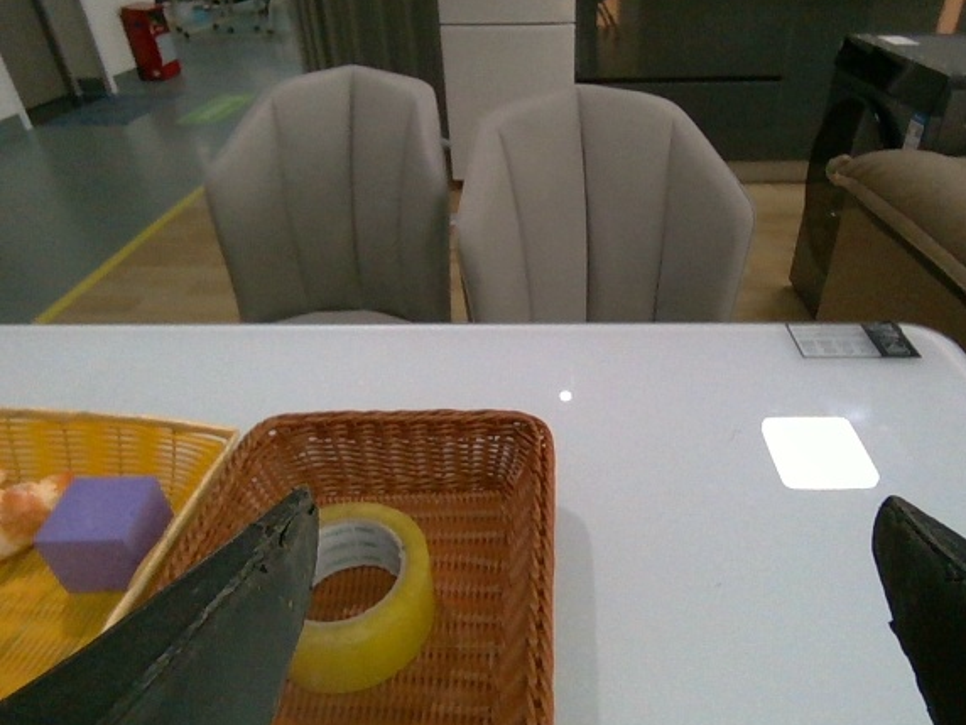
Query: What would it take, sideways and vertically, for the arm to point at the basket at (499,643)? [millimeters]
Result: 36 mm to the left and 312 mm down.
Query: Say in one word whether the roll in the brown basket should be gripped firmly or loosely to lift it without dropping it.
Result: Firmly
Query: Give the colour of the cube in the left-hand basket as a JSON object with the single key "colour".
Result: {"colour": "purple"}
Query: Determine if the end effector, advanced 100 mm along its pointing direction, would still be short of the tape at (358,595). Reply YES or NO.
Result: YES.
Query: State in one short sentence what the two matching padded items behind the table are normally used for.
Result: They are chairs, used for sitting on.
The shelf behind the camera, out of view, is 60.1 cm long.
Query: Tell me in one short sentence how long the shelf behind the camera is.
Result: The shelf behind the camera is 60.1 cm long.
